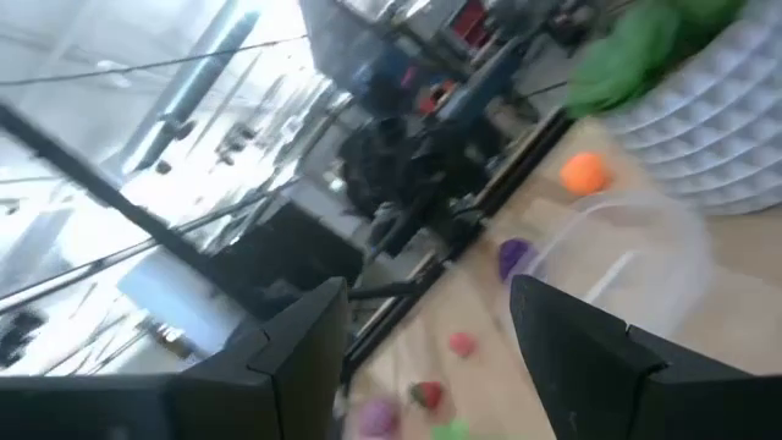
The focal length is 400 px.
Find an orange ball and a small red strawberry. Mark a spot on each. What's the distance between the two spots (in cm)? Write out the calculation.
Orange ball: at (584, 179), depth: about 49.0 cm
Small red strawberry: at (428, 390), depth: about 47.8 cm
Difference across the image: about 32.2 cm
Depth difference = 49.0 - 47.8 = 1.2 cm
Distance = sqrt(difference across the image^2 + depth difference^2) = sqrt(32.2^2 + 1.2^2) = 32.2 cm
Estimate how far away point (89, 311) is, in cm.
380.8
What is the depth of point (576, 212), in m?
0.51
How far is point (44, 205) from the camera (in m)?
3.18
